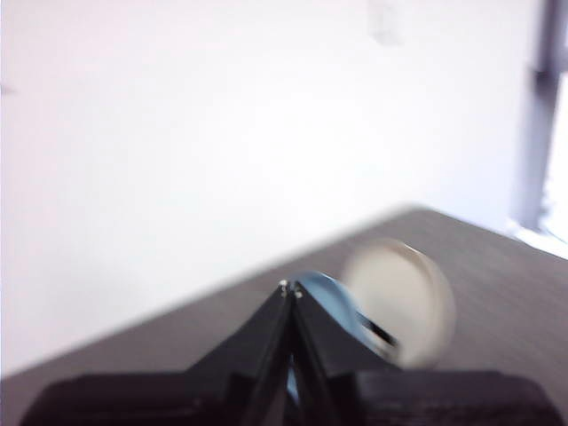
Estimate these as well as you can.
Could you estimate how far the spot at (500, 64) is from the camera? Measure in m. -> approx. 1.268 m
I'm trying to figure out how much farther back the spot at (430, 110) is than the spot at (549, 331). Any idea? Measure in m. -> approx. 0.404 m
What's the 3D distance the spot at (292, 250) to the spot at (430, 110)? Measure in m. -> approx. 0.569 m
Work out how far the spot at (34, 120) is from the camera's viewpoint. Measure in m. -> approx. 0.651 m
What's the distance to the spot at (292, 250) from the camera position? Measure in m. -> approx. 1.033 m
